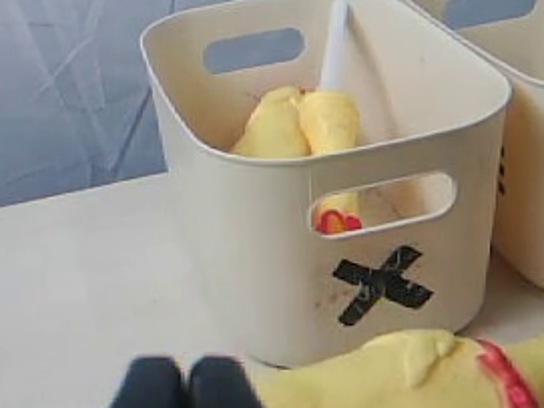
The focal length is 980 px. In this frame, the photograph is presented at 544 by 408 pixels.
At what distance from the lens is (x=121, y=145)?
3.085ft

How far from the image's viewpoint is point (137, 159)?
0.952 m

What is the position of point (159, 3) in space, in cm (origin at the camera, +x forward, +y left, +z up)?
(86.6, 9.9, 17.8)

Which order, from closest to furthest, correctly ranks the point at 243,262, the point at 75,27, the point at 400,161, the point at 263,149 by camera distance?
the point at 400,161, the point at 243,262, the point at 263,149, the point at 75,27

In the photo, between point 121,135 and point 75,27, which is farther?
point 121,135

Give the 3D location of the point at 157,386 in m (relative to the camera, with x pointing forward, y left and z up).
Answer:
(0.105, 0.012, -0.019)

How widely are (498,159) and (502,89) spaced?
38mm

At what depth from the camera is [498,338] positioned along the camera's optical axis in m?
0.596

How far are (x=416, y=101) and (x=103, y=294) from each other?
24.3 cm

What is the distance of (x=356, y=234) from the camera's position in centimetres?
52.1

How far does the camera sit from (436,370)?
39.5 centimetres

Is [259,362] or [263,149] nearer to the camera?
[259,362]

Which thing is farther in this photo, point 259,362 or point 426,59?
point 426,59

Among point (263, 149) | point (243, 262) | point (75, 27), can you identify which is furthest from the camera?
point (75, 27)

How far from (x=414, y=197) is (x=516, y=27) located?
233 millimetres

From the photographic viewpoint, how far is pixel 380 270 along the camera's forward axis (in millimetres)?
540

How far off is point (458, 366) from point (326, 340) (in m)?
0.165

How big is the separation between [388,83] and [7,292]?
0.299m

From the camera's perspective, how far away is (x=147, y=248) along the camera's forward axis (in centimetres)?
69.6

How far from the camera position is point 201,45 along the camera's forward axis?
69.8 cm

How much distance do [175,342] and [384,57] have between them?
24.8 cm

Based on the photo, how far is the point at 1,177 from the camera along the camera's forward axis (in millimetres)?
940

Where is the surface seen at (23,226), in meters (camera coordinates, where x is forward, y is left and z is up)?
(0.734, 0.188, -0.017)
